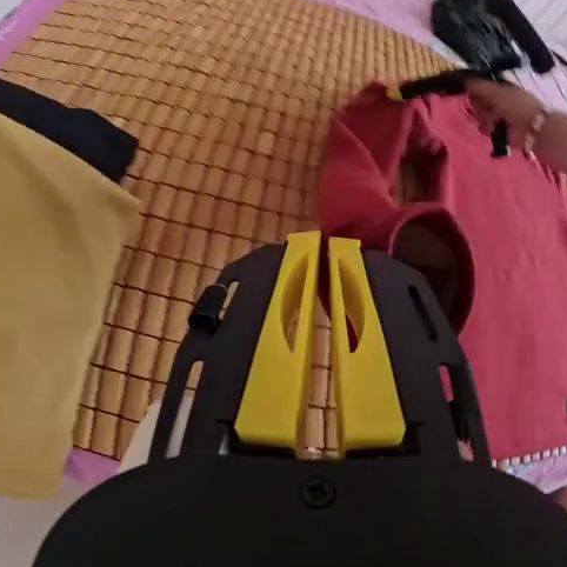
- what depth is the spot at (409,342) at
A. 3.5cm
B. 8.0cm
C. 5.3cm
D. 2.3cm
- B. 8.0cm
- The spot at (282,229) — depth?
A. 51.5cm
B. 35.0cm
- B. 35.0cm
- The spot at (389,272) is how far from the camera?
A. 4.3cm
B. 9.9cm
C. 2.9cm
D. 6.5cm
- B. 9.9cm
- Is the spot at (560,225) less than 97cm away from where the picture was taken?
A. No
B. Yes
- B. Yes
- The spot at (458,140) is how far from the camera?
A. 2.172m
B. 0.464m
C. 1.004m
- B. 0.464m
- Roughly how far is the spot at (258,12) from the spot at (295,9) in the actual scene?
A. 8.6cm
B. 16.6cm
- A. 8.6cm
